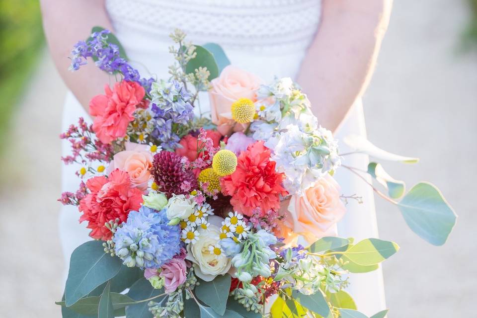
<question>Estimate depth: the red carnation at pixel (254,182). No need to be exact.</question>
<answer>72 centimeters</answer>
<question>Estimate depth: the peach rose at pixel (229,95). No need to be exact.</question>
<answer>81 centimeters</answer>
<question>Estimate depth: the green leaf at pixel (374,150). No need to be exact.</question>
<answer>85 centimeters</answer>
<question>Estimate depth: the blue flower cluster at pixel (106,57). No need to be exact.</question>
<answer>79 centimeters</answer>
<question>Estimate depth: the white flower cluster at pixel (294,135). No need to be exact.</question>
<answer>70 centimeters</answer>
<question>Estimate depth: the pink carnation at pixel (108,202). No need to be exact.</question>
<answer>73 centimeters</answer>
